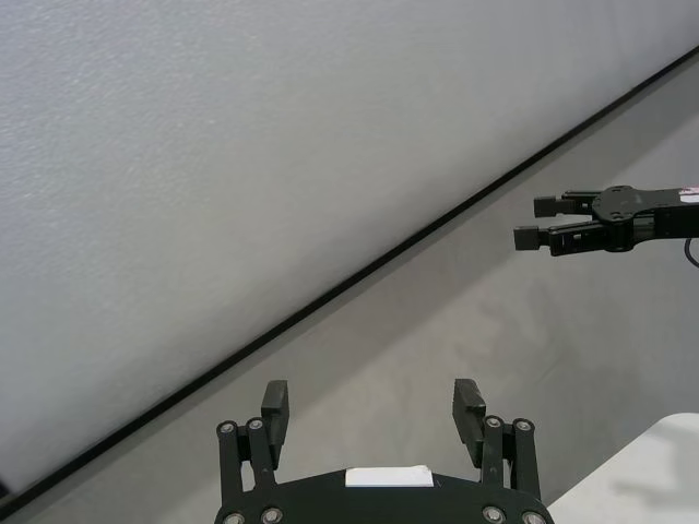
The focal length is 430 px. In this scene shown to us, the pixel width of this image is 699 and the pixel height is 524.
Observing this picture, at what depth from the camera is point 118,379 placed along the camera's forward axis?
43.2cm

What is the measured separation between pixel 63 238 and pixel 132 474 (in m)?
0.268

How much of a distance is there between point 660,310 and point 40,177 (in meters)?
1.017

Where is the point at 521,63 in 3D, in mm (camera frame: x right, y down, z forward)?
(246, -282, 592)

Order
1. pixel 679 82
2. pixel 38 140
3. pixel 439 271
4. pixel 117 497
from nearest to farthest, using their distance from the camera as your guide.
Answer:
pixel 38 140
pixel 117 497
pixel 439 271
pixel 679 82

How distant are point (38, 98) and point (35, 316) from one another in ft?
0.636

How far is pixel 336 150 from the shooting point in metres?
0.498

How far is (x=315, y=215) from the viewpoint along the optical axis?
1.630 ft

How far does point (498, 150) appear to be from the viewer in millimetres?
596

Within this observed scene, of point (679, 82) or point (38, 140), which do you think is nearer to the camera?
point (38, 140)

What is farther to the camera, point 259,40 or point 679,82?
point 679,82

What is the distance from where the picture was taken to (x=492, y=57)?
57.0 centimetres

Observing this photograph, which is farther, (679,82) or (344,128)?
(679,82)

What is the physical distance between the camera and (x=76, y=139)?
1.261 feet

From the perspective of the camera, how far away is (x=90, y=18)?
366 mm

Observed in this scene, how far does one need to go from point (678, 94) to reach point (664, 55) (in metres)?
0.105

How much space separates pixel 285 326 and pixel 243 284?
0.071 meters

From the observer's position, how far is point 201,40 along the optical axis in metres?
0.412

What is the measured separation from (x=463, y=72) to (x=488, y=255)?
0.846 ft

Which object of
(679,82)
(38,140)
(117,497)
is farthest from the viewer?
(679,82)

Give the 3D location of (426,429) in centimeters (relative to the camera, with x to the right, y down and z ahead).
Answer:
(12.0, 24.0, 62.7)

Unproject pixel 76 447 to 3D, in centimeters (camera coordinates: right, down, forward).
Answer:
(-26.7, 18.1, 42.4)

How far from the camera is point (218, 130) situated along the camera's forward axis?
438mm
